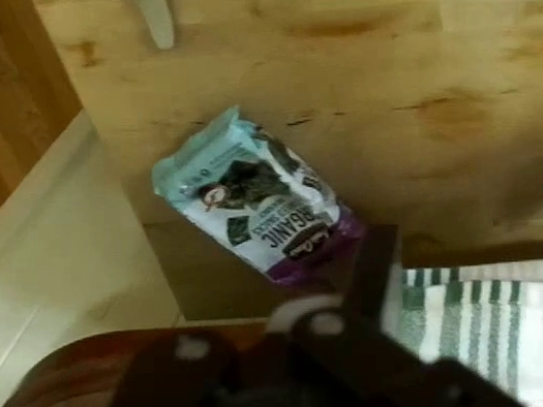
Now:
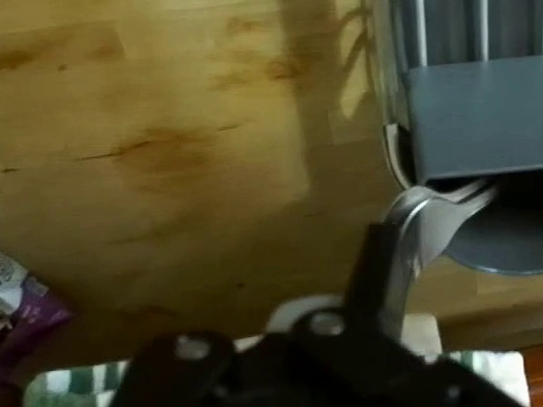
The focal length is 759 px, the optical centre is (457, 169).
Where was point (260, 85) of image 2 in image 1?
[542, 57]
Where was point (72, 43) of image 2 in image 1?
[405, 17]
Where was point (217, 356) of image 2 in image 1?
on the gripper
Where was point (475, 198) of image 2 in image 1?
out of view
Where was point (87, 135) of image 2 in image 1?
[401, 90]
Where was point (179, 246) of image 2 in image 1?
[453, 186]
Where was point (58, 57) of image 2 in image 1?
[392, 27]
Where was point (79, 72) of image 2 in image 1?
[405, 40]
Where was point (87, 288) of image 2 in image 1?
[376, 214]
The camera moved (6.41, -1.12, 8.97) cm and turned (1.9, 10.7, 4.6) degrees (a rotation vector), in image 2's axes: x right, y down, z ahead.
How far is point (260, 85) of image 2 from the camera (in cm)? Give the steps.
In image 1: (542, 57)
Lens distortion: small
Without the rotation = (542, 57) rotated by (-1.9, -10.7, -4.6) degrees = (392, 82)
Shift in x = 392 - 260 = 132 px
Pixels from centre = 392 - 457 = -65 px
Depth = (focal length × move right - pixels from centre × move ahead) / shift = (759 × 6.41 - (-65) × 8.97) / 132 = (4865.19 - (-583.05)) / 132 = 5448.24 / 132 = 41.3 cm
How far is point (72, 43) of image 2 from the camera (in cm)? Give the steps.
In image 1: (405, 17)
Lens distortion: small
Without the rotation = (405, 17) rotated by (-1.9, -10.7, -4.6) degrees = (248, 49)
Shift in x = 248 - 72 = 176 px
Pixels from centre = 248 - 457 = -209 px
Depth = (focal length × move right - pixels from centre × move ahead) / shift = (759 × 6.41 - (-209) × 8.97) / 176 = (4865.19 - (-1874.73)) / 176 = 6739.92 / 176 = 38.3 cm
